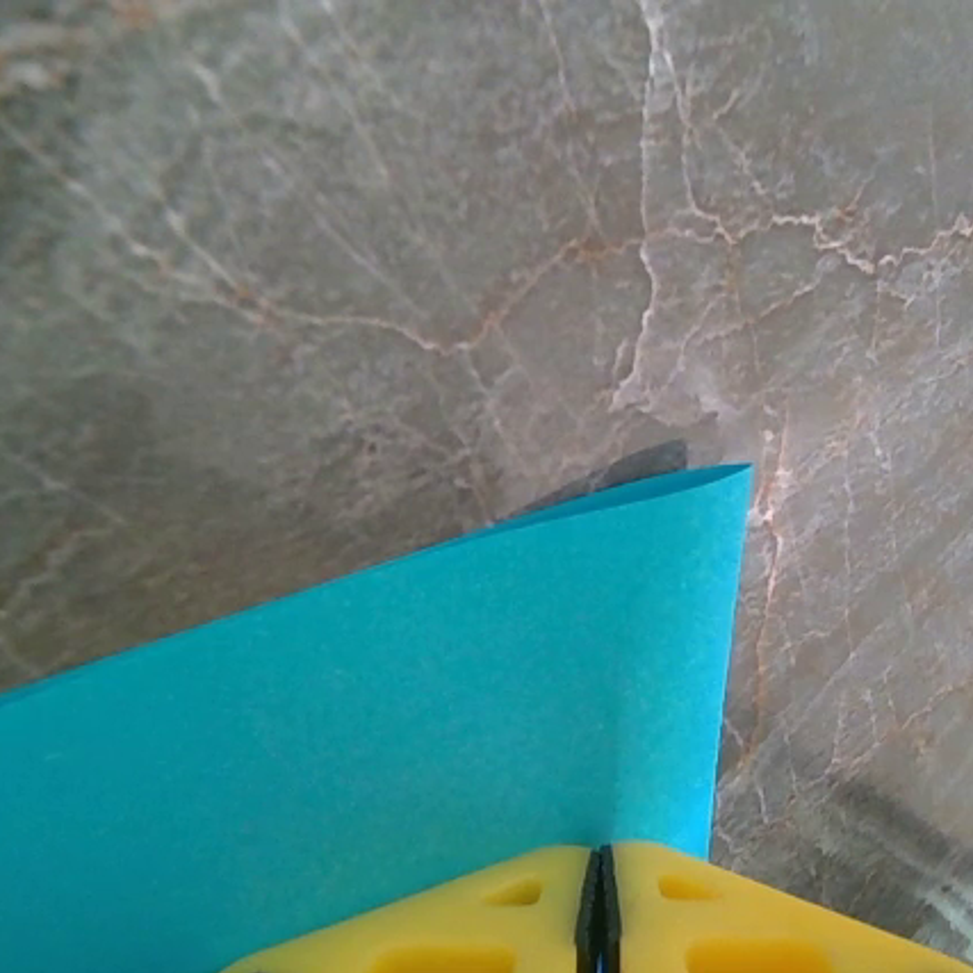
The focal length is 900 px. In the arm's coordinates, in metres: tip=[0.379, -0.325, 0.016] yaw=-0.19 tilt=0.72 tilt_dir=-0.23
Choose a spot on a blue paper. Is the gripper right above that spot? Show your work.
Blue paper: at (131, 821)
Spot straight below the gripper: (590, 876)
Offset right in the image ~ -0.039 m
Offset up in the image ~ 0.033 m
Image right, in the arm's axes = (cos(yaw), sin(yaw)) = (cos(-0.19), sin(-0.19)) = (0.982, -0.189)
Image up, in the arm's axes = (-sin(yaw), cos(yaw)) = (0.189, 0.982)
Move = offset right * image right + offset up * image up = -0.039 * (0.982, -0.189) + 0.033 * (0.189, 0.982) = (-0.032, 0.040) m
New position = tip + move = (0.379, -0.325) + (-0.032, 0.040) = (0.347, -0.285) m
Length of the move = sqrt((-0.032)**2 + 0.040**2) = 0.051 m
Lined up (within 0.02 m)? 0.051 >= 0.02, so no
